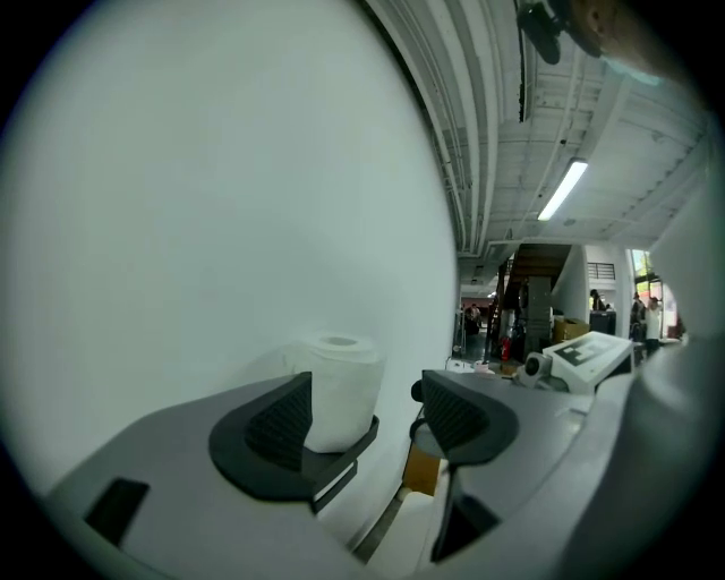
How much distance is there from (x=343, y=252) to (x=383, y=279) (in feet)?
0.55

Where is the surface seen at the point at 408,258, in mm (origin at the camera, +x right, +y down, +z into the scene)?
(159, -109, 596)

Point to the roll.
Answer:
[341,392]

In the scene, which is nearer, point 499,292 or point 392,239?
point 392,239

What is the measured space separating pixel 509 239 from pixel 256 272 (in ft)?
12.88

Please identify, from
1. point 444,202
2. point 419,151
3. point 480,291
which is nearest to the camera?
point 419,151

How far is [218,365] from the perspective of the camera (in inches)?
4.96

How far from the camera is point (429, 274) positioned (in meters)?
0.95

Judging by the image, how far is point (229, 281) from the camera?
13.9 cm

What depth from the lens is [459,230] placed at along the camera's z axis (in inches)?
100.84

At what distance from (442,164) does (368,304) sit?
1.82 m

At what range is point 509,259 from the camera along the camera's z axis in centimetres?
343.8

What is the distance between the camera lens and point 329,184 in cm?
24.6

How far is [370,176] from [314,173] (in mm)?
189

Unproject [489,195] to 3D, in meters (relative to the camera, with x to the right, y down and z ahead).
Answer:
(1.360, -1.017, 1.463)

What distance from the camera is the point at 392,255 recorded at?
0.47 meters

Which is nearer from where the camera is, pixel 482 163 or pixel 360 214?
pixel 360 214

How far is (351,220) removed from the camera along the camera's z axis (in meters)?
0.30
